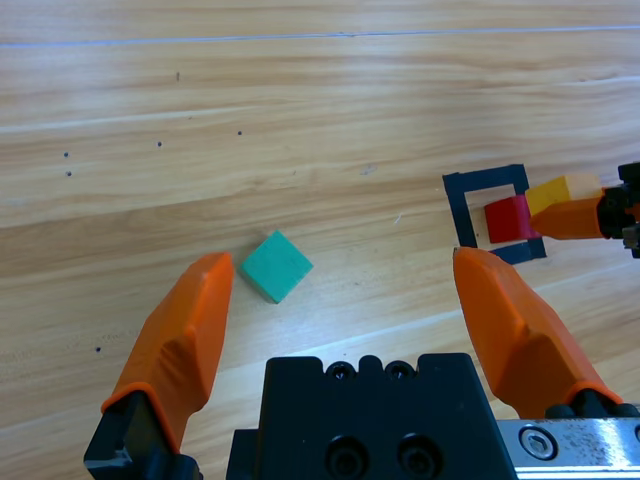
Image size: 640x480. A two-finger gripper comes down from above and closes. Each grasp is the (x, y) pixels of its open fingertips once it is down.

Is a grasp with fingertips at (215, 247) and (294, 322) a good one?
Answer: Yes

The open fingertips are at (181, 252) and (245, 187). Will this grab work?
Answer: No

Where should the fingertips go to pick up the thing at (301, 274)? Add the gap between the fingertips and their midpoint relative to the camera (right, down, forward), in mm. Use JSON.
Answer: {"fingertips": [[244, 243], [298, 295]], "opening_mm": 61, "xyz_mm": [-39, 22, 322]}

